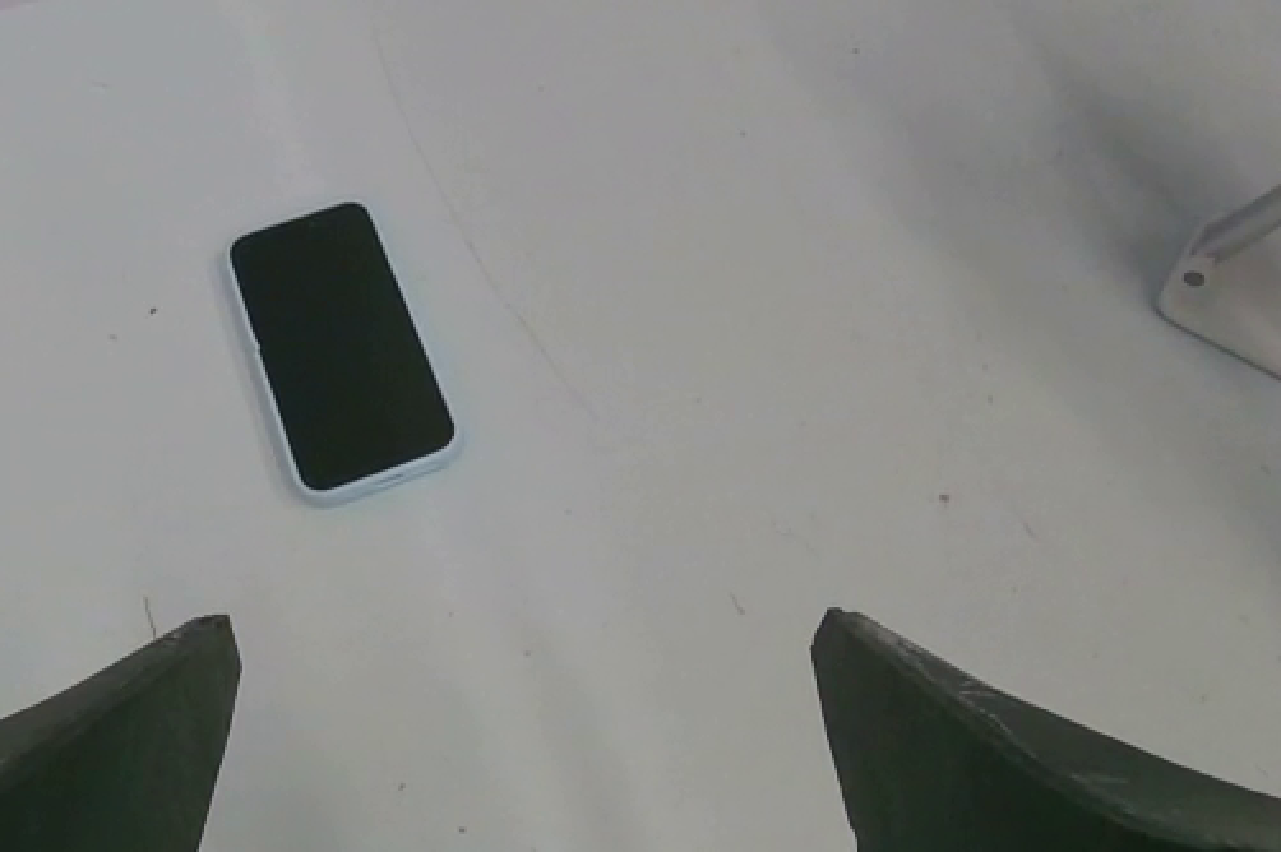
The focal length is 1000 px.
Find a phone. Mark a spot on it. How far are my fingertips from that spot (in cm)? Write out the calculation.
Where the fingertips would meet: pixel (527, 632), depth ≈ 14.9 cm
Phone: pixel (345, 371), depth ≈ 44.5 cm
Ahead = object depth − fingertip depth = 44.5 − 14.9 = 29.6 cm
Right of the fingertips ≈ -8.5 cm
Down from the fingertips ≈ -8.1 cm
Total distance = √(ahead² + right² + down²) = √(29.6² + (-8.5)² + (-8.1)²) = 31.8 cm
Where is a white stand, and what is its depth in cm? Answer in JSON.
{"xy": [1241, 289], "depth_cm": 47.5}
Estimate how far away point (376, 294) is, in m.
0.463
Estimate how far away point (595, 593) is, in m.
0.414
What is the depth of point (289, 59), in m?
0.544
